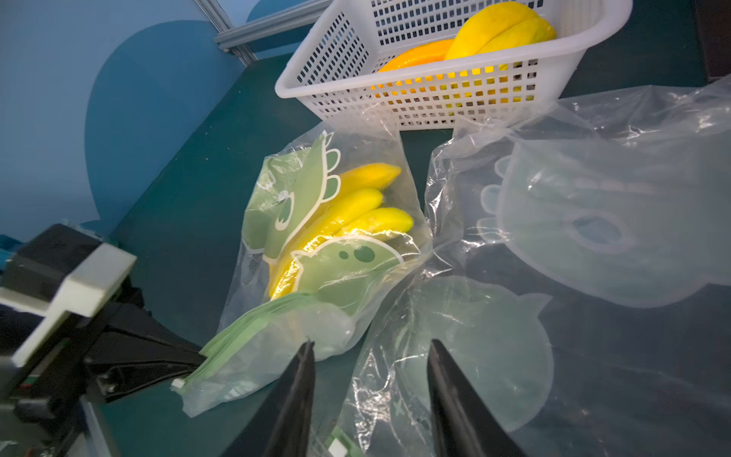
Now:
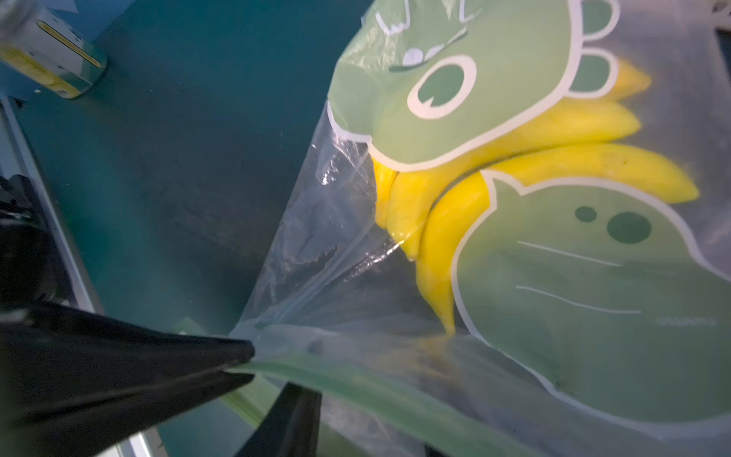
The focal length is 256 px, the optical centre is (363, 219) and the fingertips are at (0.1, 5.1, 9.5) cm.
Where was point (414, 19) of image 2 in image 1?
[277, 177]
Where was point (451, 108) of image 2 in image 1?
[288, 222]
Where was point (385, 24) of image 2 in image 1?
[262, 185]
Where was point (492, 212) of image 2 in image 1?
[301, 271]
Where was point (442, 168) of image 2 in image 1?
[281, 253]
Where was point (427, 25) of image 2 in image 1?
[286, 177]
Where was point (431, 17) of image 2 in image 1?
[286, 172]
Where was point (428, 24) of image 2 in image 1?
[286, 176]
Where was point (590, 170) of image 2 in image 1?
[344, 233]
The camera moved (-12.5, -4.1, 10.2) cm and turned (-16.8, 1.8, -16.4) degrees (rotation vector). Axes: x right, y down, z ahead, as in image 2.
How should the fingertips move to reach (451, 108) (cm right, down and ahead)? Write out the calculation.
Same point in image 1: (288, 222)
Lens distortion: small
Corrected for the turn = (288, 222) rotated by (16.8, -1.8, 16.4) degrees = (288, 121)
Parallax in x = 288 - 451 = -163 px
Pixels from centre = 288 - 363 = -75 px
Depth = (focal length * move right - pixels from centre * move ahead) / parallax = (256 * (-12.5) - (-75) * 10.2) / (-163) = (-3200 - (-765)) / (-163) = -2435 / (-163) = 14.9 cm
Right of the camera: about 5.1 cm
Down from the camera: about -6.1 cm
From the fingertips = (right, down, depth) - fingertips = (5.1, -6.1, 14.9) - (0.1, 5.1, 9.5) = (5.0, -11.2, 5.4) cm
Would the fingertips close on that exact spot? no
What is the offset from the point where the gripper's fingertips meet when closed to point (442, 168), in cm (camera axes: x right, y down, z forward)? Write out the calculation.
Same point in image 1: (281, 253)
Lens distortion: small
Corrected for the turn = (281, 253) rotated by (16.8, -1.8, 16.4) degrees = (275, 152)
Parallax in x = 275 - 442 = -167 px
Pixels from centre = 275 - 363 = -88 px
Depth = (focal length * move right - pixels from centre * move ahead) / parallax = (256 * (-12.5) - (-88) * 10.2) / (-167) = (-3200 - (-897.6)) / (-167) = -2302.4 / (-167) = 13.8 cm
Right of the camera: about 4.2 cm
Down from the camera: about -2.6 cm
From the fingertips = (right, down, depth) - fingertips = (4.2, -2.6, 13.8) - (0.1, 5.1, 9.5) = (4.1, -7.7, 4.3) cm
Would the fingertips close on that exact spot? no
